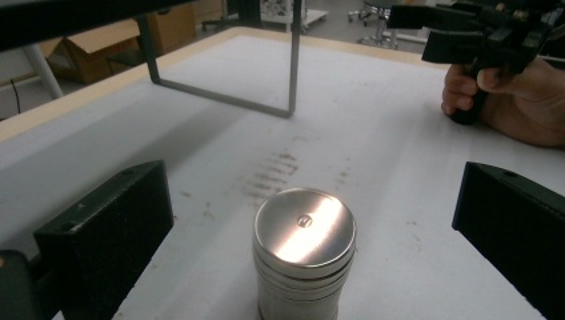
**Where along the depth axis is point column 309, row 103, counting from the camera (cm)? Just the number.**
35.2

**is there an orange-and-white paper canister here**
No

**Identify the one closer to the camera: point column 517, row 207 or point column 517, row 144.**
point column 517, row 207

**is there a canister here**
Yes

